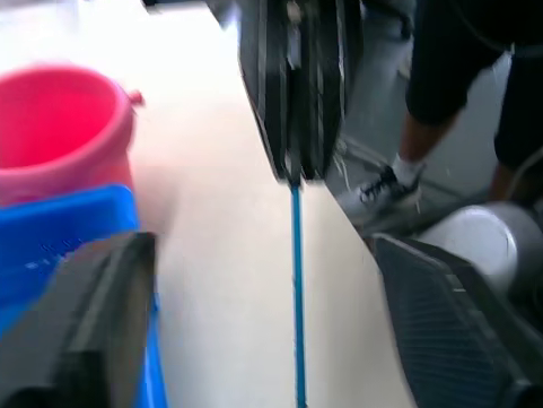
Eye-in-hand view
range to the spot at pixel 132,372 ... 0.070 m
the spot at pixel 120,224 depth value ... 0.260 m
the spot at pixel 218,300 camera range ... 0.296 m
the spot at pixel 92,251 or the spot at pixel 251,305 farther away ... The spot at pixel 251,305
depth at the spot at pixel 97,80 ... 0.323 m
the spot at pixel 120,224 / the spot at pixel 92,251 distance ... 0.194 m
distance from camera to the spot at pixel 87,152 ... 0.265 m
